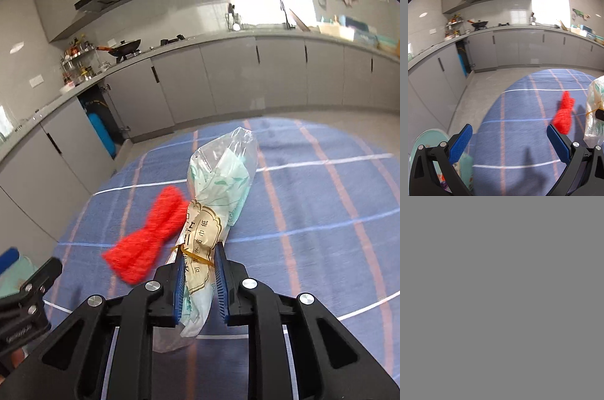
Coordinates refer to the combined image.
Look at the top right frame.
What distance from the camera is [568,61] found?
1466mm

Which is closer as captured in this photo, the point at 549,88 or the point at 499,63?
the point at 549,88

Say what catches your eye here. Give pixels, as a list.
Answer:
- red net (563,117)
- bag (597,93)
- mint green trash bin (429,136)

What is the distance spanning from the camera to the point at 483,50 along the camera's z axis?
54.84 inches

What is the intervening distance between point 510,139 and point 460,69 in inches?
48.15

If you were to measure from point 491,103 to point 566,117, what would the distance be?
3.231 feet

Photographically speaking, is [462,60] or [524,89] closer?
[524,89]

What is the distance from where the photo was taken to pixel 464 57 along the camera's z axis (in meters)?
1.45

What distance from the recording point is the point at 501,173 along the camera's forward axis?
10.9 centimetres

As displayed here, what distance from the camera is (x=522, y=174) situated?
0.352ft

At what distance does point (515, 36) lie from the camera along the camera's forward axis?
123.4 centimetres

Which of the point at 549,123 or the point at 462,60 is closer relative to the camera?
the point at 549,123

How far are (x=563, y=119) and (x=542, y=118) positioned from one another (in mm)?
48

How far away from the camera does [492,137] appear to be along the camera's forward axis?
16.0 cm

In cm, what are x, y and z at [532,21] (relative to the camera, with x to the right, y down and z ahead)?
(52.7, -160.2, 139.5)

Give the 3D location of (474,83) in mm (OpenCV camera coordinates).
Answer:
(-501, -235, 1438)

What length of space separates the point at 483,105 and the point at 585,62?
2.27 m

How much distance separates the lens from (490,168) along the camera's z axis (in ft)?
0.38
